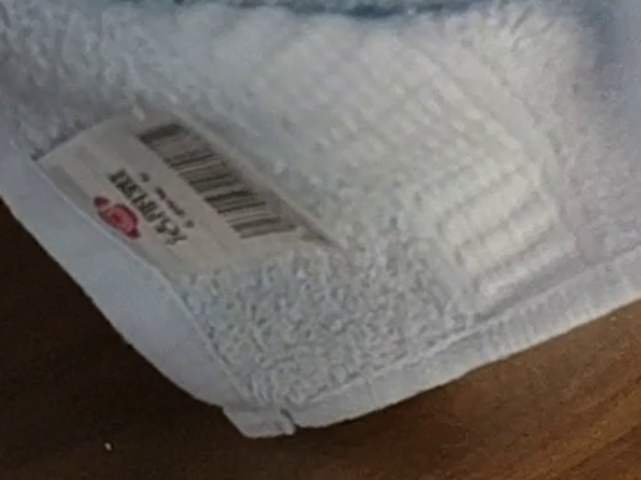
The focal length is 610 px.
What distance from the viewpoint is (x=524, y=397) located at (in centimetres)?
12.5

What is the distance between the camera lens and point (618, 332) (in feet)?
0.401

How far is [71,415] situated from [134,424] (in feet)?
0.050

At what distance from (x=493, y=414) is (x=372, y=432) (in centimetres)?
2.7

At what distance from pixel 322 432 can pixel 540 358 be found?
49 mm

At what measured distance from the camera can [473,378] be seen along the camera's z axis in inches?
4.87

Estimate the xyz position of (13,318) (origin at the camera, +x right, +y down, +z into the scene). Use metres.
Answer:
(-0.066, 0.018, 0.120)

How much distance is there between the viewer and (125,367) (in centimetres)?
12.2

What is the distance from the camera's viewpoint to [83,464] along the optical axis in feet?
0.423

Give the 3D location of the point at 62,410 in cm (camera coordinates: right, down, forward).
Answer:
(-5.7, 3.9, 12.5)

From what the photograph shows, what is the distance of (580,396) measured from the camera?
0.125 metres

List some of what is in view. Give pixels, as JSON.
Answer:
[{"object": "barcode tag", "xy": [185, 190]}]

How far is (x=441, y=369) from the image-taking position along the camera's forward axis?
0.117 meters

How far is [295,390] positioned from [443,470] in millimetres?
41

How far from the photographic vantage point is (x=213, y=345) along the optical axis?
0.115 m
